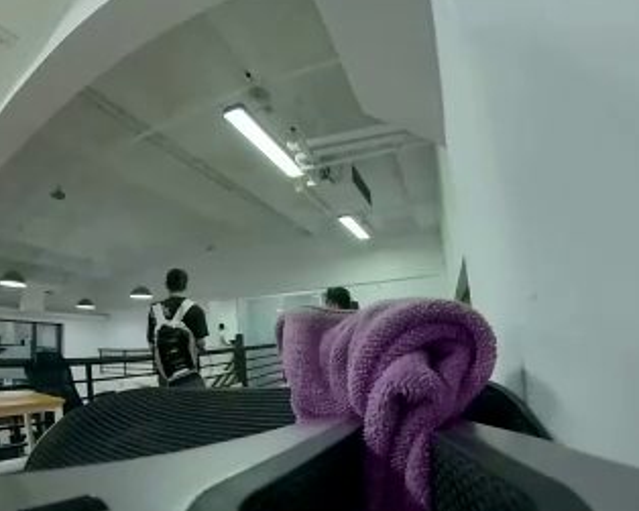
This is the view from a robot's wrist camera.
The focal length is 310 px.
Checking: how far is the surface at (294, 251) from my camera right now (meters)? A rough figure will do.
About 5.12 m.
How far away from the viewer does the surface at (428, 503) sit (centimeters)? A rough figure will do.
About 8 cm.
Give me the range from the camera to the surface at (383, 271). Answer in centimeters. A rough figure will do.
About 480 cm.
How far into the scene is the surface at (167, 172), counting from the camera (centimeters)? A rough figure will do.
About 389 cm.
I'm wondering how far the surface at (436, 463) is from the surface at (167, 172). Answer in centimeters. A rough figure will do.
About 444 cm.
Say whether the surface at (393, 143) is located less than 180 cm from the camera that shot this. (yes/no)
No.
